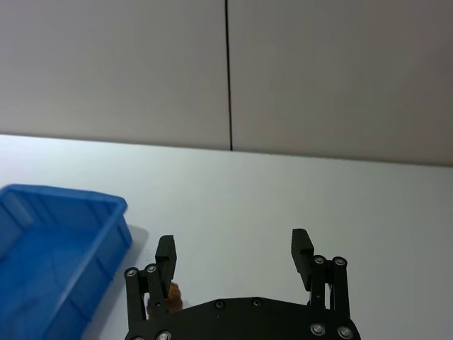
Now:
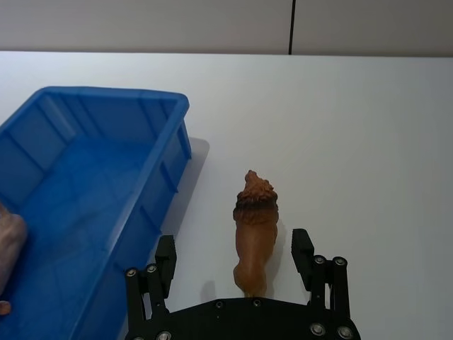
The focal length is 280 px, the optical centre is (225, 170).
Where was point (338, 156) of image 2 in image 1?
[251, 248]
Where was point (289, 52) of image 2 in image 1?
[231, 149]
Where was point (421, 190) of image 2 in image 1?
hidden
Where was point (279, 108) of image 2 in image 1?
[212, 201]
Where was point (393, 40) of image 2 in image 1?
[308, 145]
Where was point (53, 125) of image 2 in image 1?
[12, 215]
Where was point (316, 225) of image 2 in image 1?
hidden
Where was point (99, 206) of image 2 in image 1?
[42, 292]
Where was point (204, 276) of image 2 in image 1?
out of view
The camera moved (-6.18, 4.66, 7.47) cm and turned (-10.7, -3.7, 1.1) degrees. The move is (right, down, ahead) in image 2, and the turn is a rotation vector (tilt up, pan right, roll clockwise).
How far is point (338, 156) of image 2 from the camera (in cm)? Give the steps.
Same point in image 1: (251, 248)
Lens distortion: small
Corrected for the turn = (251, 248) rotated by (10.7, 3.7, -1.1) degrees = (269, 194)
Shift in x = 269 - 338 = -69 px
Pixels from centre = 269 - 225 = 44 px
Depth = (focal length * move right - pixels from centre * move ahead) / shift = (280 * (-6.18) - 44 * 7.47) / (-69) = (-1730.4 - 328.68) / (-69) = -2059.08 / (-69) = 29.8 cm
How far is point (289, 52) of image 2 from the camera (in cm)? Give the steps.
Same point in image 1: (231, 149)
Lens distortion: small
Corrected for the turn = (231, 149) rotated by (10.7, 3.7, -1.1) degrees = (249, 95)
Shift in y = 95 - 52 = 43 px
Pixels from centre = 95 - 170 = -75 px
Depth = (focal length * move down - pixels from centre * move ahead) / shift = (280 * 4.66 - (-75) * 7.47) / 43 = (1304.8 - (-560.25)) / 43 = 1865.05 / 43 = 43.4 cm
